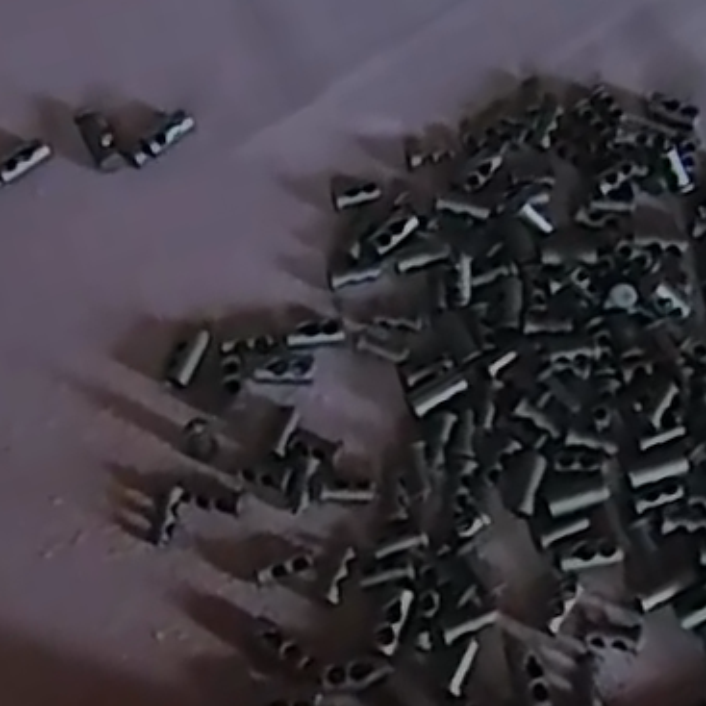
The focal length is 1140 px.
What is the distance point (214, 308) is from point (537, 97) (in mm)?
134

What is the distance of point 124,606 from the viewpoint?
323 millimetres

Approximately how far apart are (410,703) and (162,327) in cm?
13.6

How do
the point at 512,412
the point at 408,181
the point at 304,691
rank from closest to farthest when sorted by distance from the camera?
the point at 304,691, the point at 512,412, the point at 408,181

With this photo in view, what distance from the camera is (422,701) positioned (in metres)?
0.30

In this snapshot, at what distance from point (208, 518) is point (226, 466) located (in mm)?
18

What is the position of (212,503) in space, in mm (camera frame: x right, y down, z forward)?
(-39, 42, 332)

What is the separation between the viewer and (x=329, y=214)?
1.227ft

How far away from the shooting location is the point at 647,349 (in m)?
0.34

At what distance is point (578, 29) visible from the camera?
406mm

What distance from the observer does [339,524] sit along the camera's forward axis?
0.33 m

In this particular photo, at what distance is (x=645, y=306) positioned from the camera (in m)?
0.35

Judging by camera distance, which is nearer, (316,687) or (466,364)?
(316,687)

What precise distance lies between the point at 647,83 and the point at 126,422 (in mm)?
214

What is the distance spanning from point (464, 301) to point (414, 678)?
0.12m

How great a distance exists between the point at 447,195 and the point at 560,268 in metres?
0.04

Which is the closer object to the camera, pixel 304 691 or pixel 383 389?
pixel 304 691

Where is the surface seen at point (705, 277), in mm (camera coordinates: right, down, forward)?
(113, -24, 357)

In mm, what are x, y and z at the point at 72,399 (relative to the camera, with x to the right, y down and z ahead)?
(-83, 13, 351)

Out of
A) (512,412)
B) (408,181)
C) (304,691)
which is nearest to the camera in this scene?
(304,691)

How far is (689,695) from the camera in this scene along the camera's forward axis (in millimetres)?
305

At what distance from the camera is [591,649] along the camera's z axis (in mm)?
309
